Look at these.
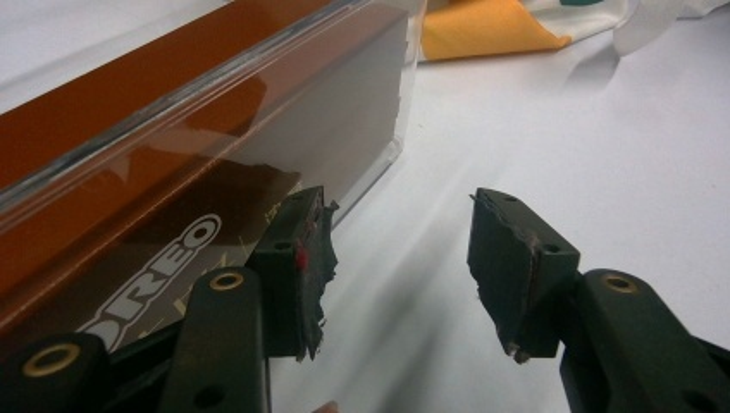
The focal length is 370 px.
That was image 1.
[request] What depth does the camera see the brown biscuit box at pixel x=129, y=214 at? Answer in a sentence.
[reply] Measured from the camera, the brown biscuit box at pixel x=129, y=214 is 2.5 inches away.
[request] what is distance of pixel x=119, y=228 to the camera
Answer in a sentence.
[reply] The estimated depth of pixel x=119, y=228 from the camera is 2.5 inches.
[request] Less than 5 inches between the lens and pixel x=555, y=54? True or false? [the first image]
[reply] False
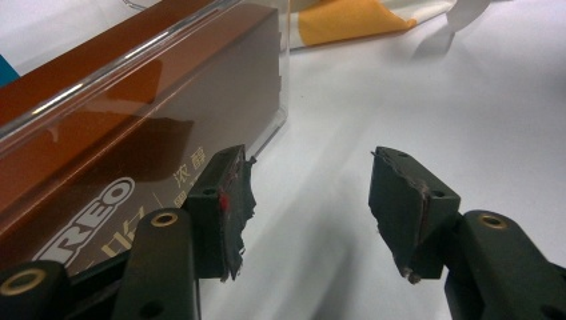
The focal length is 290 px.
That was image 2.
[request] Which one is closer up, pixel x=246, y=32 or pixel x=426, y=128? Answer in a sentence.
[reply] For pixel x=246, y=32 versus pixel x=426, y=128, closer to the camera is pixel x=246, y=32.
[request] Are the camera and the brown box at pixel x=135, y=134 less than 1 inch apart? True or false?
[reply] False
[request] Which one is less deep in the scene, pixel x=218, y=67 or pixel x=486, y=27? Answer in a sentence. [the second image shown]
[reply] In the comparison between pixel x=218, y=67 and pixel x=486, y=27, the closer to the camera is pixel x=218, y=67.
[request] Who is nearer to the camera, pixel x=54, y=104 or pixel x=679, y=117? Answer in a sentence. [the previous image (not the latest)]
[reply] Between pixel x=54, y=104 and pixel x=679, y=117, the one closer to the camera is pixel x=54, y=104.
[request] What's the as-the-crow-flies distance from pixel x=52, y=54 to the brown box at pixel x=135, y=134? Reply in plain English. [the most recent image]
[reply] Straight-line distance, pixel x=52, y=54 to the brown box at pixel x=135, y=134: 7.5 inches.
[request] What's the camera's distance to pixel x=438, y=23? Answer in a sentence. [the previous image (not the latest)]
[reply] From where the picture was taken, pixel x=438, y=23 is about 7.4 inches away.
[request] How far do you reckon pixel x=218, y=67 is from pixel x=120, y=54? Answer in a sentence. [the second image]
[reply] The straight-line distance between pixel x=218, y=67 and pixel x=120, y=54 is 1.2 inches.
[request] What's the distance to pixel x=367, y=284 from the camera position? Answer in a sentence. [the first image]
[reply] The depth of pixel x=367, y=284 is 4.9 inches.
